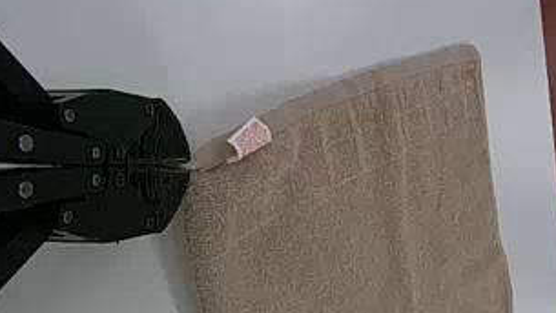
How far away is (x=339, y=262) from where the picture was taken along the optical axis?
29.8cm

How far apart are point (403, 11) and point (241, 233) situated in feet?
0.764

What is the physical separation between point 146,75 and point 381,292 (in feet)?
0.799

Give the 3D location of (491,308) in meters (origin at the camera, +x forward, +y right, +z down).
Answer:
(0.412, 0.238, 0.170)

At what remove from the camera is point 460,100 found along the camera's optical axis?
0.365m

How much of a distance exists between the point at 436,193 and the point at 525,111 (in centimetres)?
19.8

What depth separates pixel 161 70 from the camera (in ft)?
0.774

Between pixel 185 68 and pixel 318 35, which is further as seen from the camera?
pixel 318 35

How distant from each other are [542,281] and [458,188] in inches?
9.94

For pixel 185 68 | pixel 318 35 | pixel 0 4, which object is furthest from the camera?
pixel 318 35

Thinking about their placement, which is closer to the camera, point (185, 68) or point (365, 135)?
point (185, 68)

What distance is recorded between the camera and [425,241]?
34.8 cm

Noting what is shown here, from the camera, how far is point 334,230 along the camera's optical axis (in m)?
0.294

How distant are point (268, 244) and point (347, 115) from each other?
111 millimetres

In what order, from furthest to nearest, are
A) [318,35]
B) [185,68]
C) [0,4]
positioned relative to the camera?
[318,35] > [185,68] > [0,4]

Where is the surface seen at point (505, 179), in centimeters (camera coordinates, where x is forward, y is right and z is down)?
(42.9, 26.3, 2.6)

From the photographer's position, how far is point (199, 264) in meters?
0.247

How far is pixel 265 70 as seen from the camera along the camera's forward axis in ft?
0.882

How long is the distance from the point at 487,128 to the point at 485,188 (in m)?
0.066

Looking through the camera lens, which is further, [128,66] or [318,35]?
[318,35]

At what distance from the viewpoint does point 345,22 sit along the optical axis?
0.992 feet

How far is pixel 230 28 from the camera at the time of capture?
256mm

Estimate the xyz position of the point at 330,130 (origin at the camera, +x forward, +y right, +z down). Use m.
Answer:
(0.288, 0.039, -0.019)
